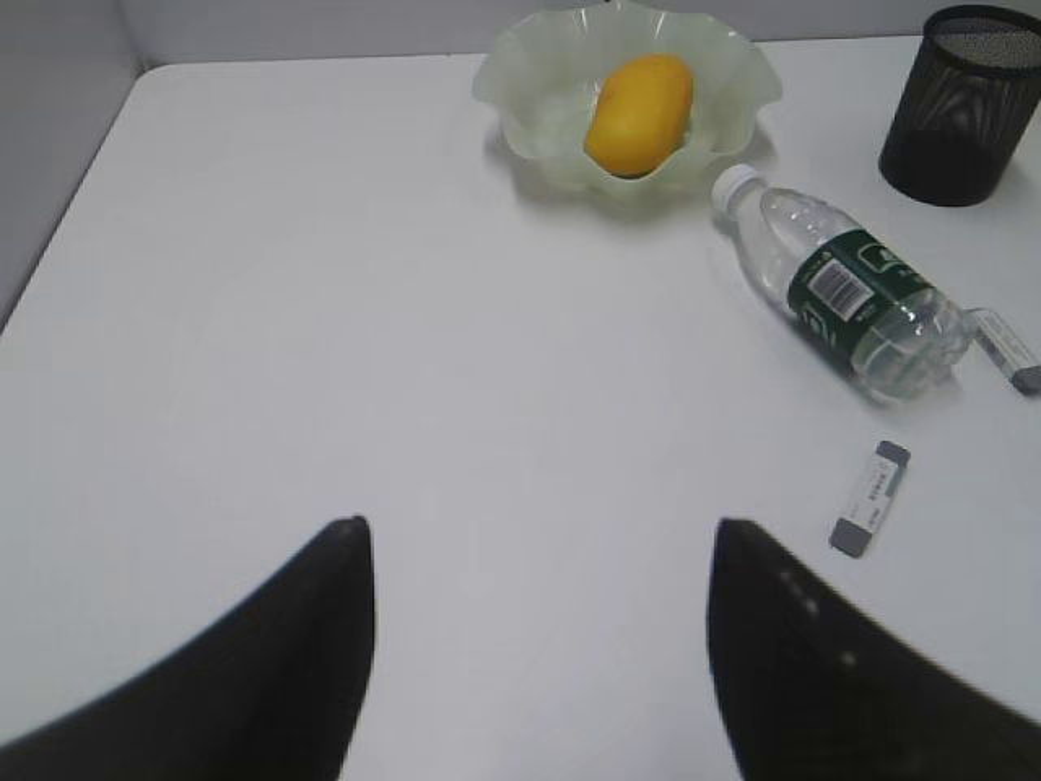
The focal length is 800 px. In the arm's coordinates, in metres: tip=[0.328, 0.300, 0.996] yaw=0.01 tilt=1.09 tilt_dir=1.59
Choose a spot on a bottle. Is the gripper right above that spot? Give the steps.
Bottle: at (822, 269)
Spot straight below the gripper: below the image
Error right in the image ≈ 0.157 m
Error up in the image ≈ 0.273 m
Image right, in the arm's axes = (cos(yaw), sin(yaw)) = (cos(0.01), sin(0.01)) = (1.000, 0.010)
Image up, in the arm's axes = (-sin(yaw), cos(yaw)) = (-0.010, 1.000)
Move = error right * image right + error up * image up = 0.157 * (1.000, 0.010) + 0.273 * (-0.010, 1.000) = (0.154, 0.275) m
Goal = tip + move = (0.328, 0.300) + (0.154, 0.275) = (0.482, 0.575) m
Length of the move = sqrt(0.154^2 + 0.275^2) = 0.315 m
Lined up (within 0.02 m)? 0.315 >= 0.02, so no
